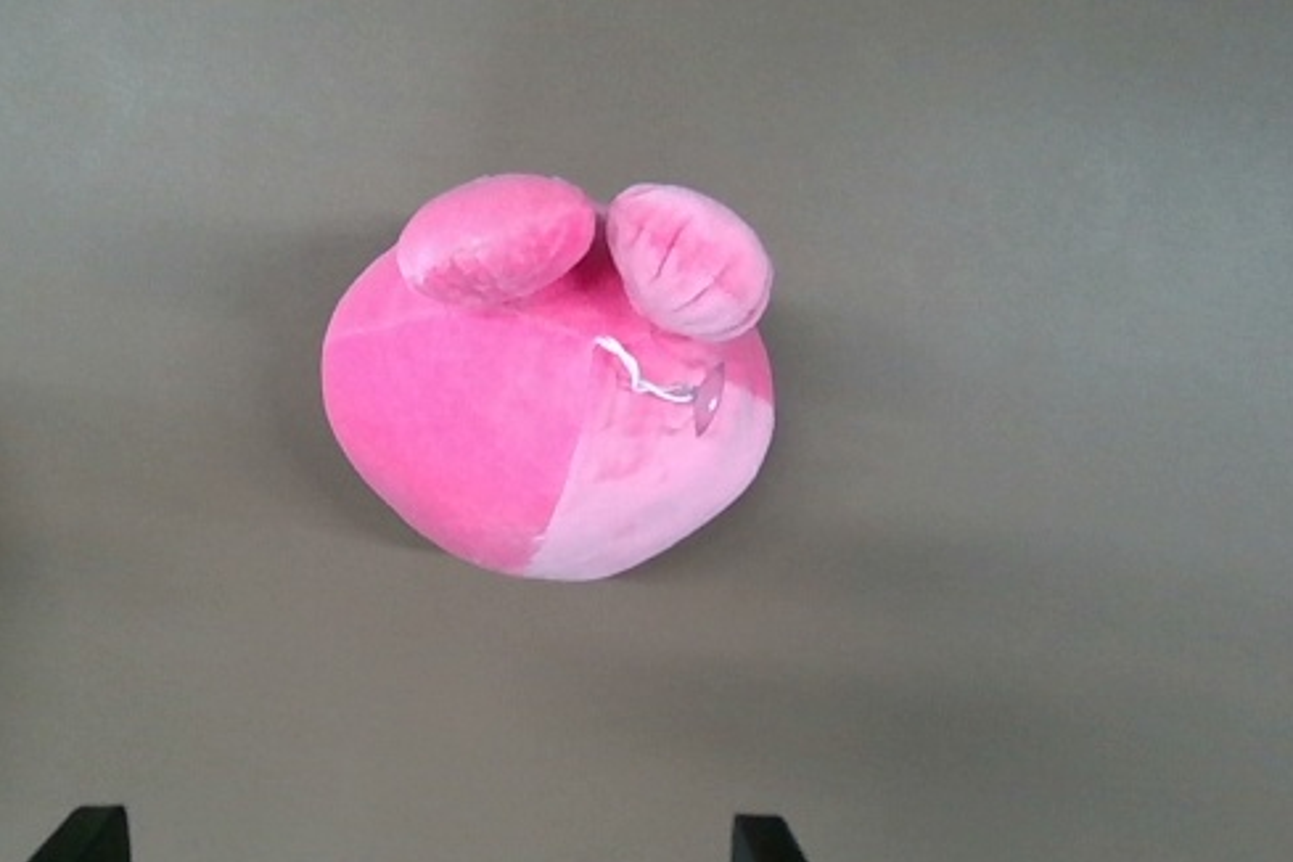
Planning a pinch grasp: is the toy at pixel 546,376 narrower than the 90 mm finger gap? no
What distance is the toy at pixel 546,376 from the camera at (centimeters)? 34.8 cm
